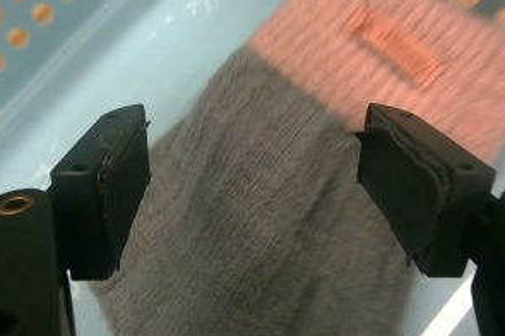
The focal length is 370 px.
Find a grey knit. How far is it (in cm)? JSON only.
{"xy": [264, 256], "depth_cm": 11.4}
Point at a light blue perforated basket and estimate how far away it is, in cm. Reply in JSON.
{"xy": [120, 31], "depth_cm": 17.6}
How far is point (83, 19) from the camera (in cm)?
17.3
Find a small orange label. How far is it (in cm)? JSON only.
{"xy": [374, 26], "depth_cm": 11.5}
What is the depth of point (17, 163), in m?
0.166
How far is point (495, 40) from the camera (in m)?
0.111
